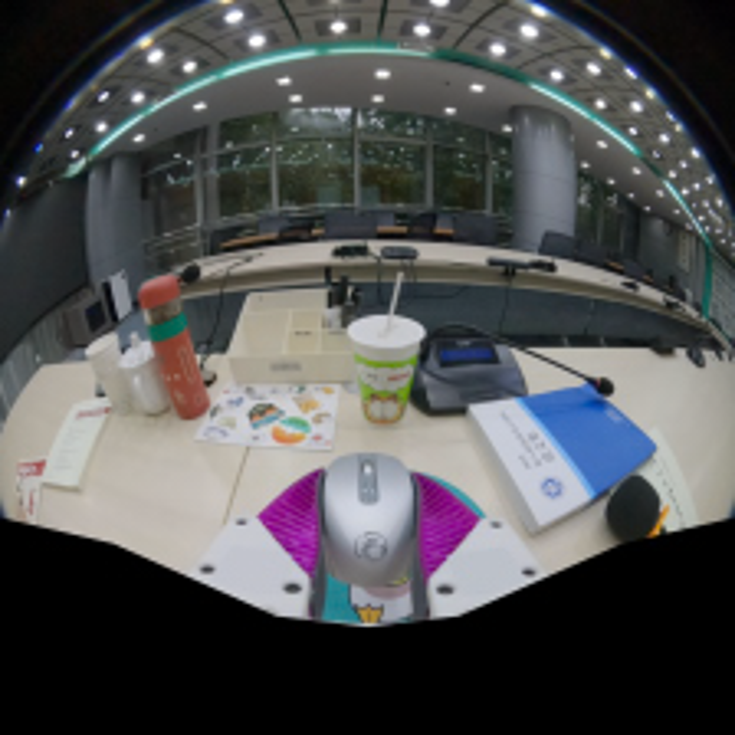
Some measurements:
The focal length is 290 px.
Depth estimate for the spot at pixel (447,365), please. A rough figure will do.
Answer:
0.4 m
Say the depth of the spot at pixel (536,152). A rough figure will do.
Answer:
2.4 m
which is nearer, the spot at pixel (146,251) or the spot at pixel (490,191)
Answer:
the spot at pixel (146,251)
